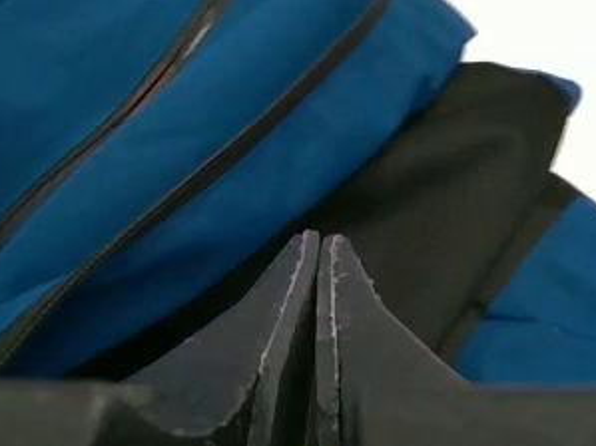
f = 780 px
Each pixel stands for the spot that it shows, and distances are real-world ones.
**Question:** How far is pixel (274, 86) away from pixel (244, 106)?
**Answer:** about 1.6 cm

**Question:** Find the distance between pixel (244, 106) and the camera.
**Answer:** about 27.4 cm

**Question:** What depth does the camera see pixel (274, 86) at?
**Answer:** about 28.2 cm

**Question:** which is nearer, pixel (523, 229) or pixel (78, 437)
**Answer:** pixel (78, 437)

